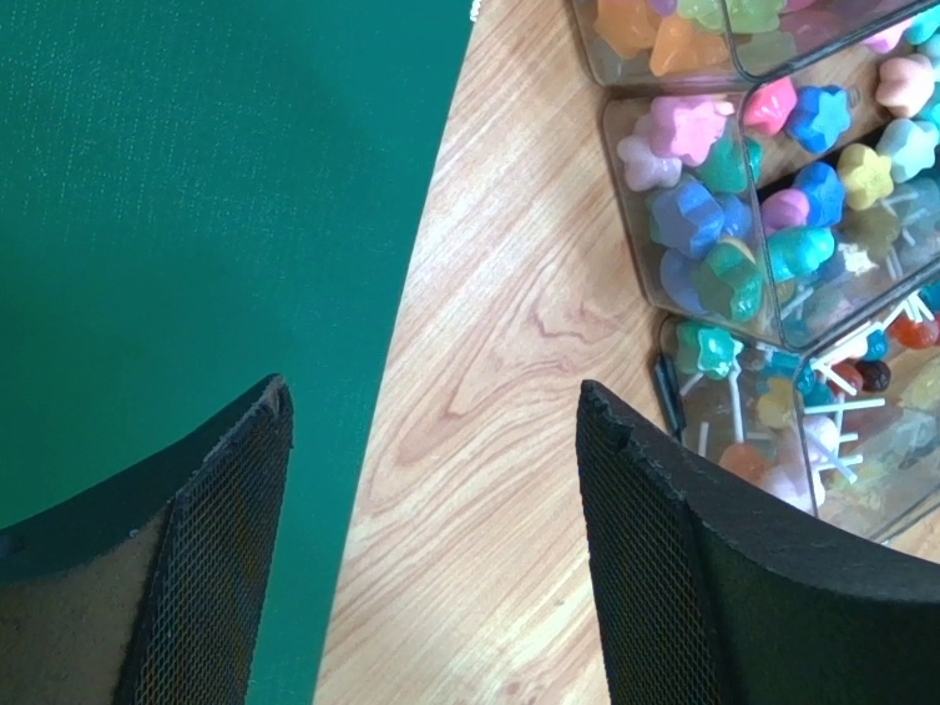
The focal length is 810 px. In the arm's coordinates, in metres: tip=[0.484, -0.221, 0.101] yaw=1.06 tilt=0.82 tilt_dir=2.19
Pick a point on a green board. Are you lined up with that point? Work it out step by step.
Green board: pixel (45, 71)
Going straight down, the gripper lands at: (313, 324)
Gap right in the picture ≈ -0.063 m
Gap up in the picture ≈ 0.062 m
Picture right, in the arm's axes = (cos(yaw), sin(yaw)) = (cos(1.06), sin(1.06)) = (0.489, 0.872)
Picture up, in the arm's axes = (-sin(yaw), cos(yaw)) = (-0.872, 0.489)
Move = gap right × picture right + gap up × picture up = -0.063 × (0.489, 0.872) + 0.062 × (-0.872, 0.489) = (-0.085, -0.025) m
New position = tip + move = (0.484, -0.221) + (-0.085, -0.025) = (0.399, -0.246) m
Distance to move = √((-0.085)² + (-0.025)²) = 0.089 m
Lined up (within 0.02 m)? 0.089 ≥ 0.02, so no
